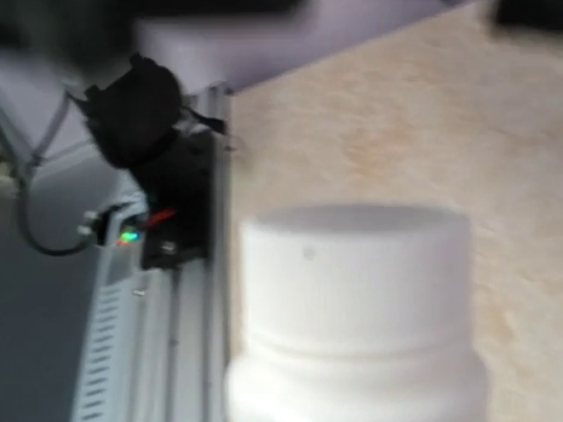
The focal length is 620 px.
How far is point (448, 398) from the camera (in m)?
0.064
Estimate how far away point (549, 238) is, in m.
0.412
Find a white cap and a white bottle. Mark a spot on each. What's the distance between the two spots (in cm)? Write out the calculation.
White cap: at (343, 278), depth ≈ 6.0 cm
White bottle: at (358, 365), depth ≈ 6.0 cm
Difference across the image ≈ 0.9 cm
Depth difference = 6.0 - 6.0 = 0.0 cm
Straight-line distance = √(difference across the image² + depth difference²) = √(0.9² + 0.0²) = 0.9 cm
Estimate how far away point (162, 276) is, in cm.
52.0
